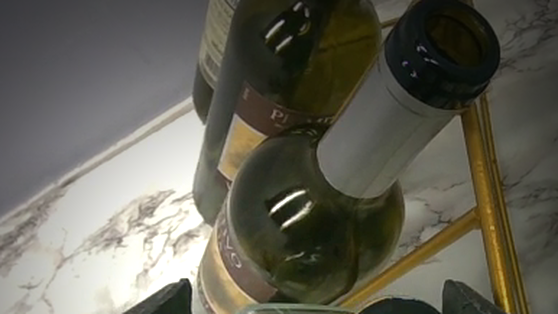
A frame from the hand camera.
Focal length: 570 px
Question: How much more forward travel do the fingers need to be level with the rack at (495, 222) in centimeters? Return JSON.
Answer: {"result_cm": 1.5}

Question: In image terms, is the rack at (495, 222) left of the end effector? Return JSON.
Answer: {"result": false}

